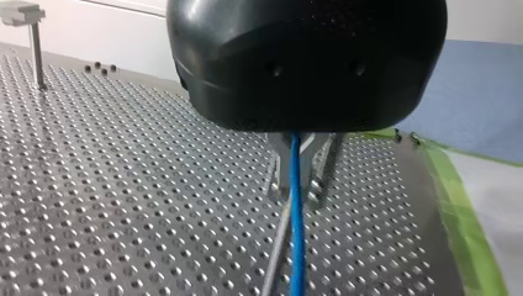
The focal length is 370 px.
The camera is 210 mm above the work surface.
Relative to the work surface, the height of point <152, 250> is 0 mm.
